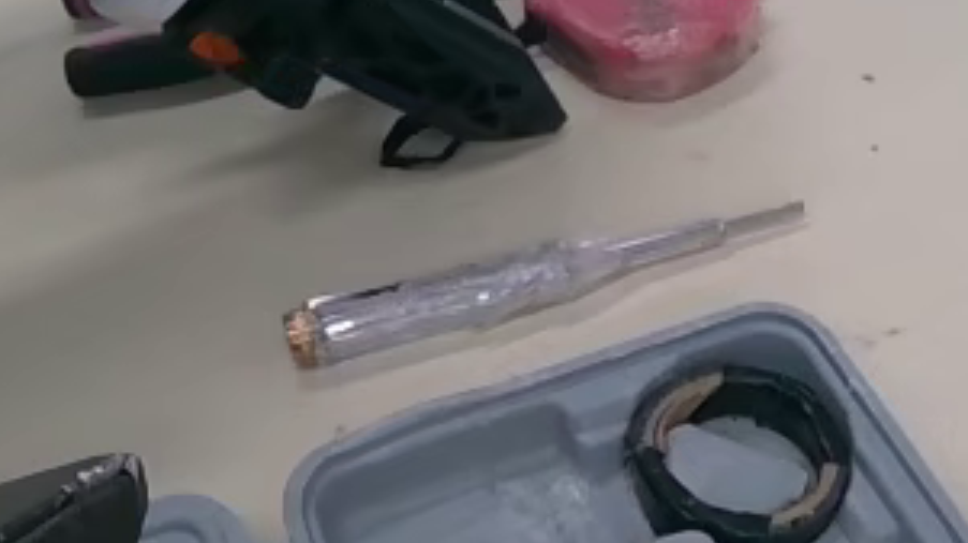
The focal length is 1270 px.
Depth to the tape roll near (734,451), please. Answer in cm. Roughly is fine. About 26 cm.
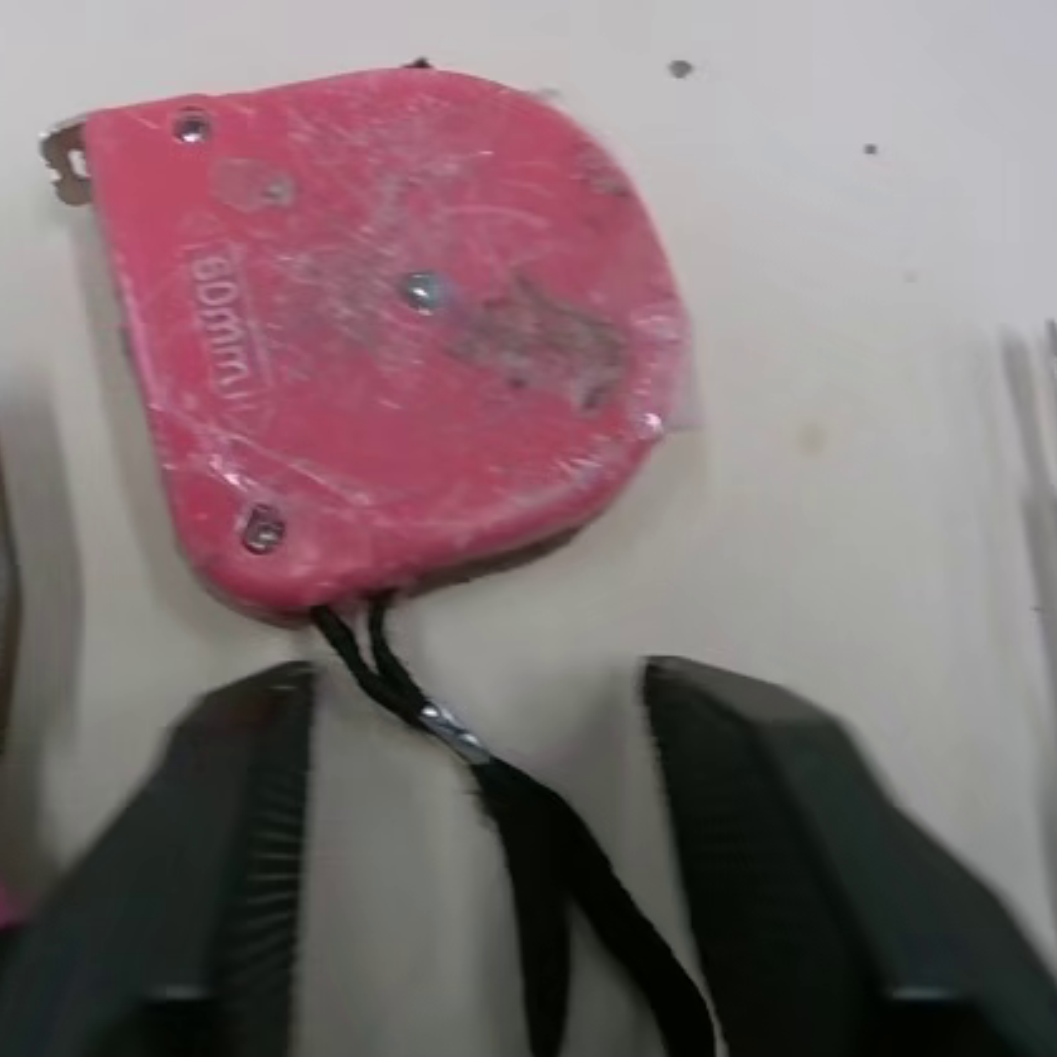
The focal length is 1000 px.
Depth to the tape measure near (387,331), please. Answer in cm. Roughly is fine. About 11 cm.
